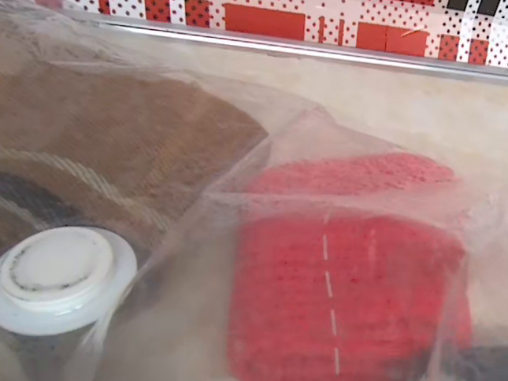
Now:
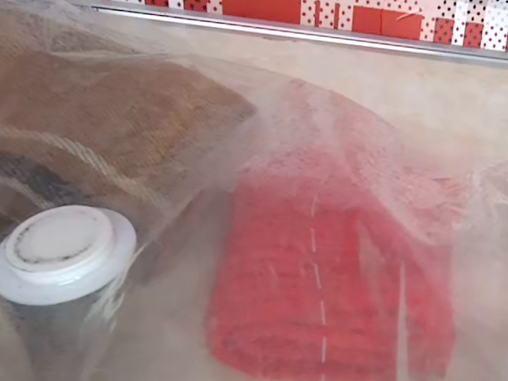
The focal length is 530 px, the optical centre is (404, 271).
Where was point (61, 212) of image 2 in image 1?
[58, 235]
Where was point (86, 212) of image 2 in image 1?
[85, 235]
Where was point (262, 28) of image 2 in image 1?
[265, 44]
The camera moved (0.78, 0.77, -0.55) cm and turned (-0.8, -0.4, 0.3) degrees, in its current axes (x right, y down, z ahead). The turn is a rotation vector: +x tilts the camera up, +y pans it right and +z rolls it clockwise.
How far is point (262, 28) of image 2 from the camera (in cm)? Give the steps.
Match in image 1: (265, 44)
Lens distortion: small, but non-square pixels can throw off triangulation
Depth: about 47.1 cm
